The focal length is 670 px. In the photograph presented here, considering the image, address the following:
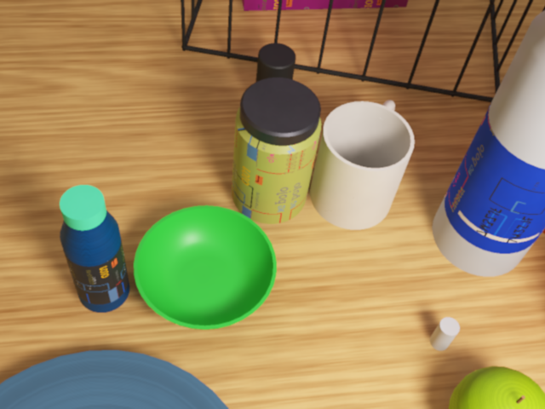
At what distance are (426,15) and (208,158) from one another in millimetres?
351

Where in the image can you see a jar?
(274, 149)

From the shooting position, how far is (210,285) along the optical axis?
22.68 inches

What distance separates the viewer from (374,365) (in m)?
0.550

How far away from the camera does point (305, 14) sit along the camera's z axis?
802 mm

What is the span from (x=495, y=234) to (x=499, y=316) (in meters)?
0.080

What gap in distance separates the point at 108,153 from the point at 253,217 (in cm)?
16.1

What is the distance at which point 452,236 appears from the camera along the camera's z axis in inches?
23.41

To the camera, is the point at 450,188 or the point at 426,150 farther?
the point at 426,150

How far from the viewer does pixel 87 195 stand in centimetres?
46.9

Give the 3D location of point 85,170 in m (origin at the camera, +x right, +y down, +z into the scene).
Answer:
(-0.178, -0.032, 0.641)

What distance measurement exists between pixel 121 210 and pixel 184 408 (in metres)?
0.200

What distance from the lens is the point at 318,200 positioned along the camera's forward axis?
625mm

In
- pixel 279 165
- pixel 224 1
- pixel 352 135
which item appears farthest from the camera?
pixel 224 1

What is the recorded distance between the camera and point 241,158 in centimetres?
56.2

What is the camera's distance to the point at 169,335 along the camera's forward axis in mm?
551

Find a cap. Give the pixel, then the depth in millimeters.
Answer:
[444, 333], 539 millimeters

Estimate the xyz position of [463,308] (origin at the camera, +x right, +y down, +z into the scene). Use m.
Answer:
(0.168, 0.091, 0.589)

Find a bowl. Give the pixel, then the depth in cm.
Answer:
(205,267), 58.6 cm

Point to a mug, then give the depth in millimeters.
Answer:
[364,146], 645 millimeters

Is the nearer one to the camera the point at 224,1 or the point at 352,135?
the point at 352,135
